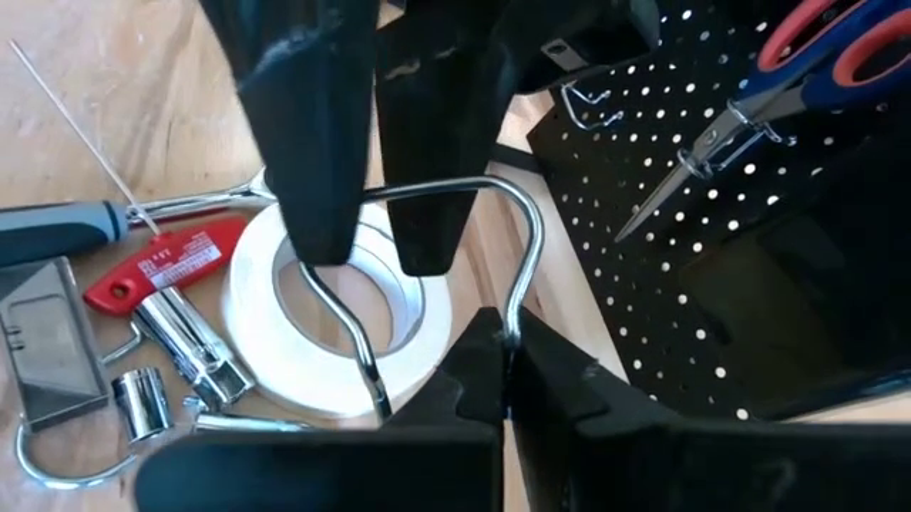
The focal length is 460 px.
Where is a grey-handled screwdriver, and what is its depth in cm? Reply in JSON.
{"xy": [64, 219], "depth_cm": 19.0}
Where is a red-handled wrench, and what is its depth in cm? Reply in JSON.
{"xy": [164, 263], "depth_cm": 20.7}
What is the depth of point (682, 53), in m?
0.32
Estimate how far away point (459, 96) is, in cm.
10.5
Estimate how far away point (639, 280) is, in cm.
33.9
